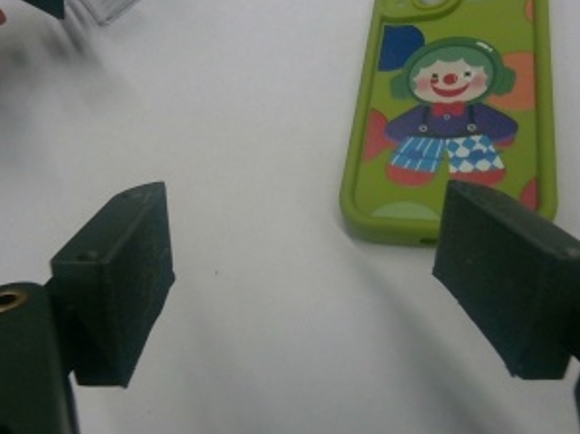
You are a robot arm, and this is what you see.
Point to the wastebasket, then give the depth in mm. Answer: wastebasket not visible
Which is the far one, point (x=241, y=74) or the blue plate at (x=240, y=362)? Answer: not in frame
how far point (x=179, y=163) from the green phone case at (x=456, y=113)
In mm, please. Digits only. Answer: 135
